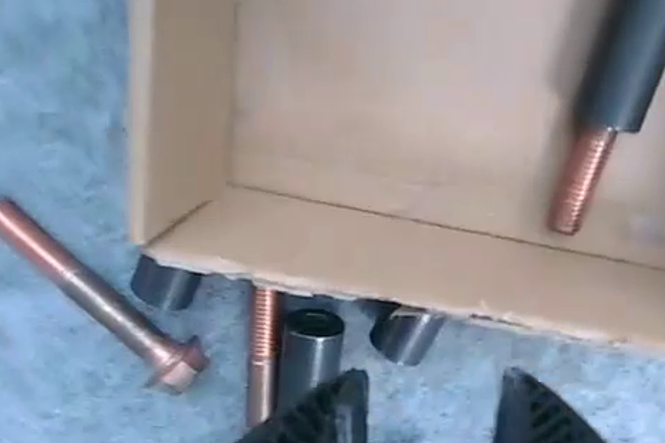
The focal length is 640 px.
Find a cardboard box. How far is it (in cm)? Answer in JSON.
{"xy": [353, 94], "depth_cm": 16.9}
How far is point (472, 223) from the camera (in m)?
0.181
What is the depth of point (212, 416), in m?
0.212
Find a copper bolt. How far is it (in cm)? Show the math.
Location: (176, 361)
Endpoints: (8, 198), (192, 380)
Size in the image = √((192 − 8)² + (380 − 198)²) = 259 px
True size ≈ 7.3 cm
Distance = focal length × true size / size in the image = 640 × 7.3 / 259 = 18.0 cm
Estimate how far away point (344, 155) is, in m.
0.174
